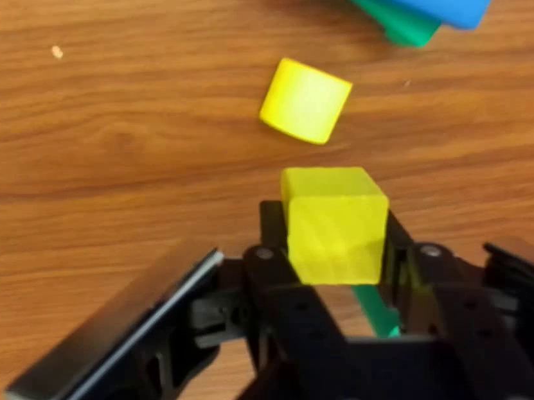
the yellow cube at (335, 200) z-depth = 6 inches.
